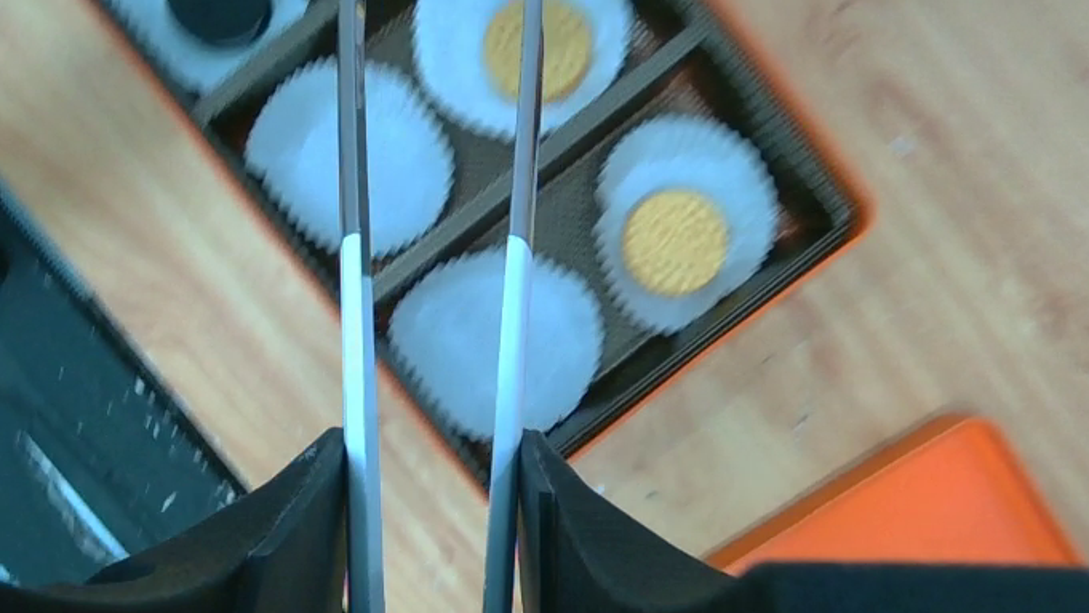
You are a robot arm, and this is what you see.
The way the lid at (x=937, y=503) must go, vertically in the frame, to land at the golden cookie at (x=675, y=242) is up.
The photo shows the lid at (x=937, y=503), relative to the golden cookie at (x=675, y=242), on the right.
